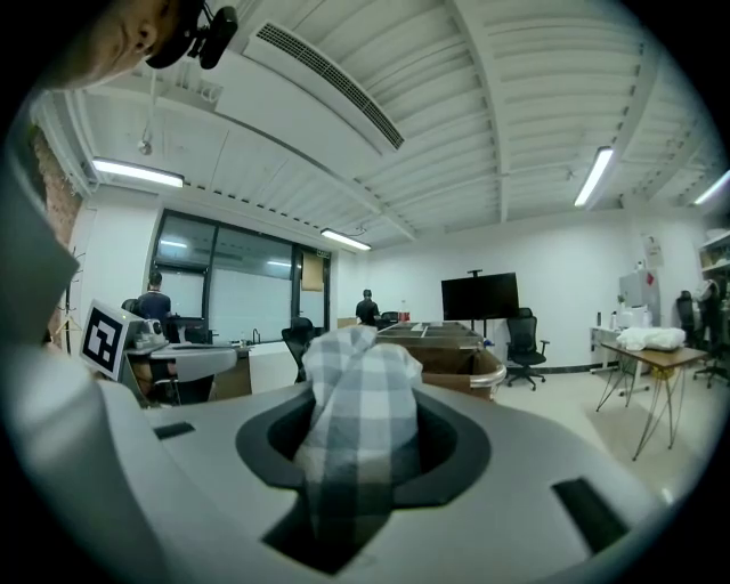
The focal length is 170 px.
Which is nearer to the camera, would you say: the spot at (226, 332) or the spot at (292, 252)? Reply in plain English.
the spot at (226, 332)
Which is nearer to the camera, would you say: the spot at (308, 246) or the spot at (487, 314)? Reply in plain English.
the spot at (487, 314)
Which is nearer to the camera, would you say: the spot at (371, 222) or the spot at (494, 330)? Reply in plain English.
the spot at (494, 330)
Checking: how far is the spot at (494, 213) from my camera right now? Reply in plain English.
Estimated at 9 feet.
